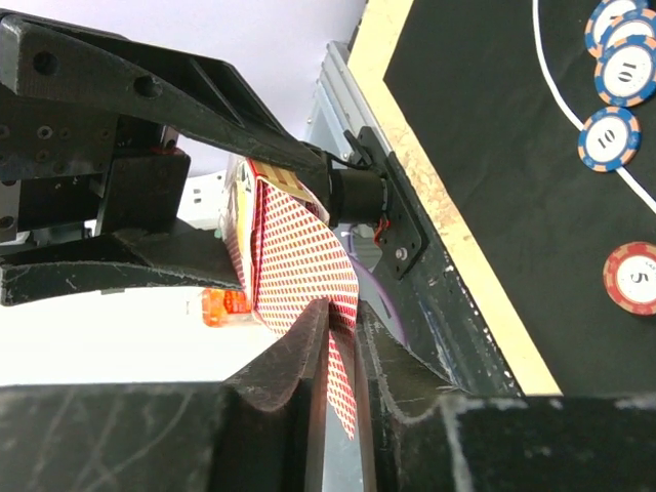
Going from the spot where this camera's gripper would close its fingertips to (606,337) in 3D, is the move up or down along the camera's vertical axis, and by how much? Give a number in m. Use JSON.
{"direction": "down", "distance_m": 0.030}

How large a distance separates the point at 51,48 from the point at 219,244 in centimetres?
11.9

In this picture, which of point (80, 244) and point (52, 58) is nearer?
point (52, 58)

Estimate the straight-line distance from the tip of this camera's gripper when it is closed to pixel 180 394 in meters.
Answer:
0.115

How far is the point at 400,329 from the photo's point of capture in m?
0.493

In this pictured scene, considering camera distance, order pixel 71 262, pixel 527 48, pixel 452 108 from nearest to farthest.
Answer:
pixel 71 262 → pixel 527 48 → pixel 452 108

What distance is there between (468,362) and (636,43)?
0.270m

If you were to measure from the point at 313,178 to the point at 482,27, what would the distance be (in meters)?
0.272

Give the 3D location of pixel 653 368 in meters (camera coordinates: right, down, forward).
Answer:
(0.189, 0.071, 0.248)

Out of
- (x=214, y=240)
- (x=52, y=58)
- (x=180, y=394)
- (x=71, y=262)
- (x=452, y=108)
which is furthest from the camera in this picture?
(x=452, y=108)

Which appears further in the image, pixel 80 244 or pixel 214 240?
pixel 214 240

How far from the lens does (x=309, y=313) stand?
0.123m

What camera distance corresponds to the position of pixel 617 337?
0.879ft

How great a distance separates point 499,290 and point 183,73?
28.4 centimetres

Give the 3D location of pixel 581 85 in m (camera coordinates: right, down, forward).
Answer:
(0.169, -0.107, 0.289)

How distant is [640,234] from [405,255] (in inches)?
9.66

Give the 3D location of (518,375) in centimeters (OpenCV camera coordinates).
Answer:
(15.0, 10.2, 34.3)

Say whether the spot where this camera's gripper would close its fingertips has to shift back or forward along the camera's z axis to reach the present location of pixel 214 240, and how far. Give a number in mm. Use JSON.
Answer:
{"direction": "forward", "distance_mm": 99}

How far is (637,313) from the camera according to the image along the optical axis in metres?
0.243

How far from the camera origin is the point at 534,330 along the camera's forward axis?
329 mm

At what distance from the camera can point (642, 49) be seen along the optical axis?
0.805 feet

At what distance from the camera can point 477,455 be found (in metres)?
0.032

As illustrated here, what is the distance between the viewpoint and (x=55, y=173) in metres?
0.187

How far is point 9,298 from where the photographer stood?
0.186 meters

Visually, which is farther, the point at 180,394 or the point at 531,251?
the point at 531,251

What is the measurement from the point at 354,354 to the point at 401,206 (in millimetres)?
371

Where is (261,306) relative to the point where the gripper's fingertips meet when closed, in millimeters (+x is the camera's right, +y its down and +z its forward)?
(-32, -2, 43)
